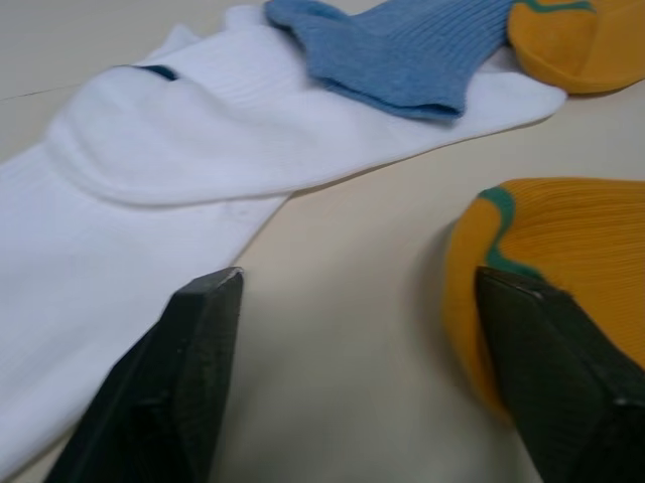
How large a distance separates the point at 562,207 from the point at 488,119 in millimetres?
65

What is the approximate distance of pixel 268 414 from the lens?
8.7 centimetres

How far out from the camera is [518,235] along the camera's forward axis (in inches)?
4.41

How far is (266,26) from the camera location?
170mm

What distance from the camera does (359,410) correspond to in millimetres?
89

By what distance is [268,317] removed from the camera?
10.2cm

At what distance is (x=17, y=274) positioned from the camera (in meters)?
0.096

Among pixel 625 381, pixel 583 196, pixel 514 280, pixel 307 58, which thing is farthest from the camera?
pixel 307 58

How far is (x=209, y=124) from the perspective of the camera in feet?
0.431

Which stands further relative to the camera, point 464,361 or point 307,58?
point 307,58

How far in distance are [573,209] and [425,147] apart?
0.181 feet

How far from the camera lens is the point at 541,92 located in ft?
0.589

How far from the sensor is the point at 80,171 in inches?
4.58

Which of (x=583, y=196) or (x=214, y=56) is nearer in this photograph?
(x=583, y=196)

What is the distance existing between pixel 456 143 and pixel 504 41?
8.3 cm

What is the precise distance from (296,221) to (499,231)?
5.7 centimetres

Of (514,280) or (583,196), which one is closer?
(514,280)

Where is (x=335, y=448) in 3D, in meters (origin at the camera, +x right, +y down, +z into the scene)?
(0.003, 0.044, 0.084)

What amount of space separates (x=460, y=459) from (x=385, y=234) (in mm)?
62

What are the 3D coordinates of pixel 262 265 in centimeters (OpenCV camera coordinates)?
(-1.6, 0.7, 11.2)

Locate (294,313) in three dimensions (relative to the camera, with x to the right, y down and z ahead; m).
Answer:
(-0.006, 0.019, 0.103)

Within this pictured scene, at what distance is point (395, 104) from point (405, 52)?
2.8 cm

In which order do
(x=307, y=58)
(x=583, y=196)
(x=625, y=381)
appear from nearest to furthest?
(x=625, y=381) < (x=583, y=196) < (x=307, y=58)
